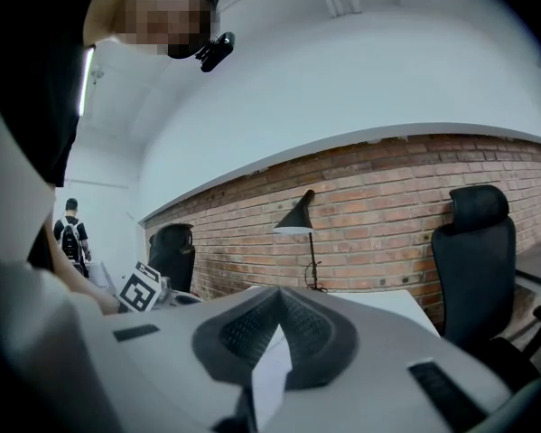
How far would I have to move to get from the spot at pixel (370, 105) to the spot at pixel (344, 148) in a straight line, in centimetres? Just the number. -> 24.0
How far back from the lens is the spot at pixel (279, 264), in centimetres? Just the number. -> 73.9
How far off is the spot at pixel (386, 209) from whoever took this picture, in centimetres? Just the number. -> 49.5
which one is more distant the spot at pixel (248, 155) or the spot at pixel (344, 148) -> spot at pixel (248, 155)
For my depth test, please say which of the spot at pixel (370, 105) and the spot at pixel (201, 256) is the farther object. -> spot at pixel (201, 256)
